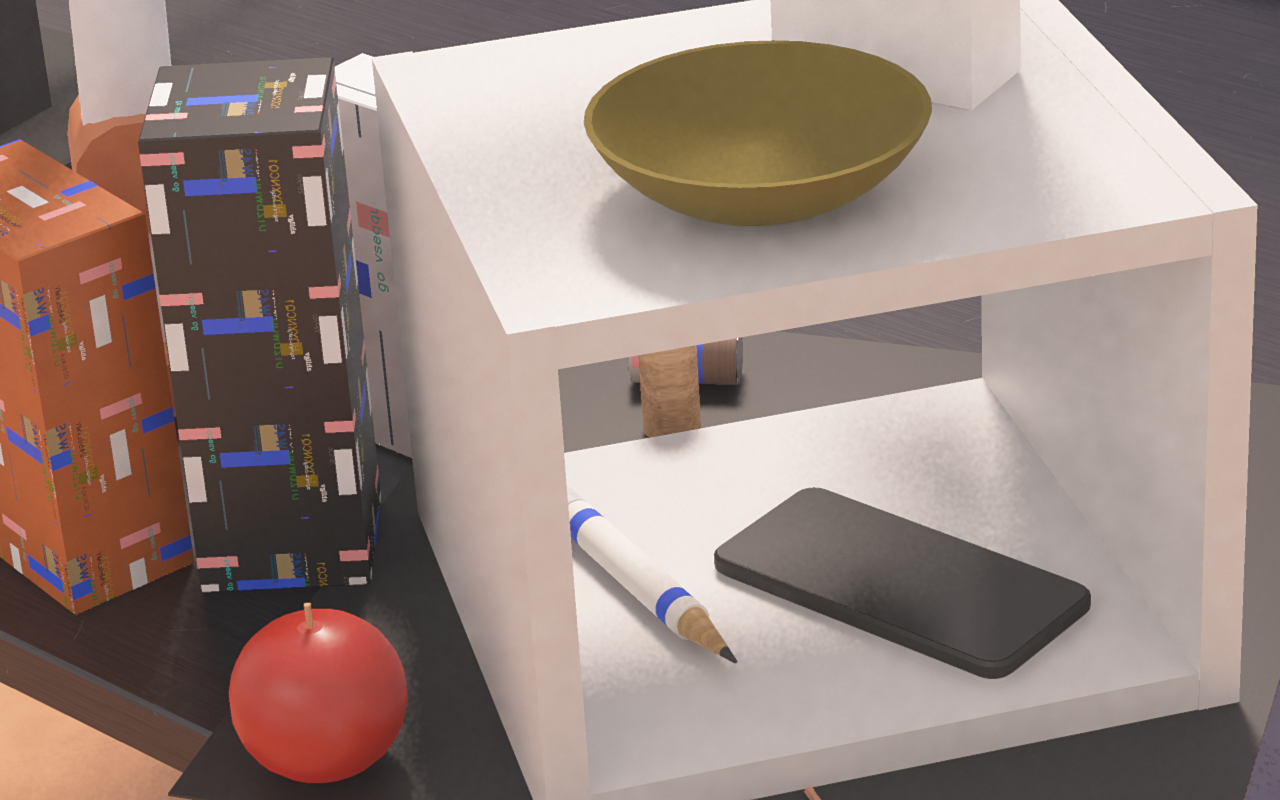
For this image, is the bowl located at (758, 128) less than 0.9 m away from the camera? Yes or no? No.
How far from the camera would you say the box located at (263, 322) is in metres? 1.39 m.
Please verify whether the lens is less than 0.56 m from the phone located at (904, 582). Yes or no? No.
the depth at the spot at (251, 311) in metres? 1.38 m.
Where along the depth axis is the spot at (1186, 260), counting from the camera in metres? 1.26 m.
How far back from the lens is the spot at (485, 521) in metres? 1.30 m.
